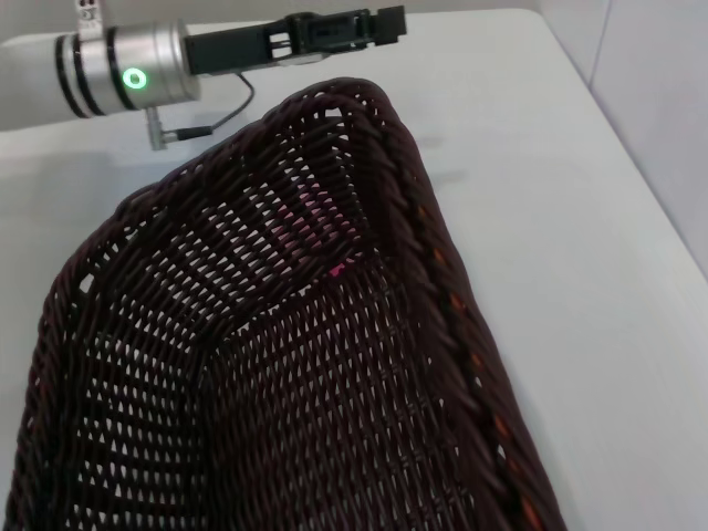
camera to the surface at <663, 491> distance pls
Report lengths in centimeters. Around 36.9 cm.
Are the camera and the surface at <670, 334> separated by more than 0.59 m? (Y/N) N.
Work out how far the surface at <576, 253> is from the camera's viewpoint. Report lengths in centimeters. Around 51.0 cm.
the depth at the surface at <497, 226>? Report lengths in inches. Around 21.0 in.
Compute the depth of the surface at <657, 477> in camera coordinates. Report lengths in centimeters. Around 37.6 cm.
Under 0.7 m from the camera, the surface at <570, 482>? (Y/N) Y.
